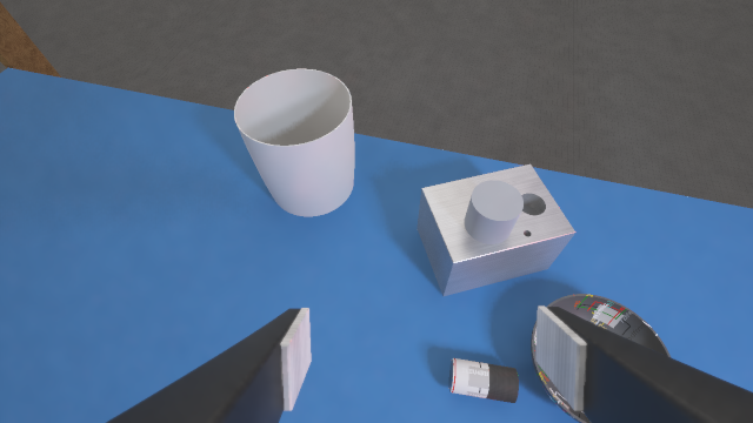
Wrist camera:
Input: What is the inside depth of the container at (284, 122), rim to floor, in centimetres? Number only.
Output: 11.0
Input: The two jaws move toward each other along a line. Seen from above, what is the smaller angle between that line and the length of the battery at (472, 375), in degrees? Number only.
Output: 9
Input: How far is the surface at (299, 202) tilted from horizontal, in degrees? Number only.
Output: 85
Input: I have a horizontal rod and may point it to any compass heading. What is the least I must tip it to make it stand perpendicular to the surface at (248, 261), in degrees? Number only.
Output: 90
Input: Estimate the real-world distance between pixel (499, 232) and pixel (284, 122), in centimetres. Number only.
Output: 26.2
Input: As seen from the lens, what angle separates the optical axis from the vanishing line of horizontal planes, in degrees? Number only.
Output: 55
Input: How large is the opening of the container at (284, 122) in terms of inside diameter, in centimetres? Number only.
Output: 10.5
